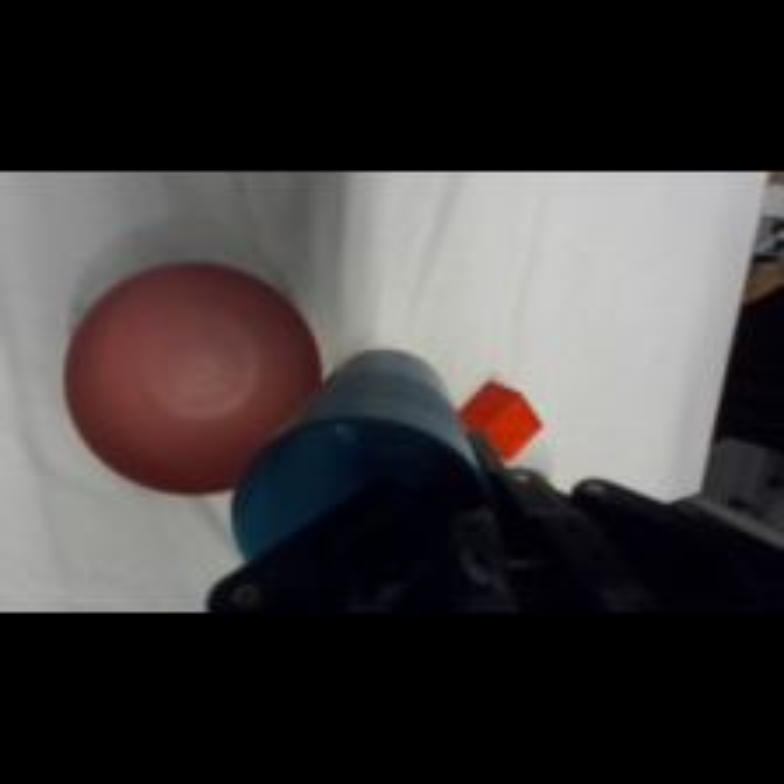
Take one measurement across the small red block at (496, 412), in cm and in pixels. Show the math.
Actual size ~ 6.7 cm
Edge pixels: (479, 397), (526, 439)
Apparent size = sqrt((526 - 479)**2 + (439 - 397)**2) = 63 px
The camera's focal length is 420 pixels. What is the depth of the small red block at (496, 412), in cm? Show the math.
Distance = focal length * actual size / apparent size = 420 * 6.7 / 63 = 44.7 cm
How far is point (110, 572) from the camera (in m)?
0.372
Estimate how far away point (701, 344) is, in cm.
62.1
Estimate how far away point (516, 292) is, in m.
0.465
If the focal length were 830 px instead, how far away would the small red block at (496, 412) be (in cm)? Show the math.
Distance = focal length * actual size / apparent size = 830 * 6.7 / 63 = 88.3 cm
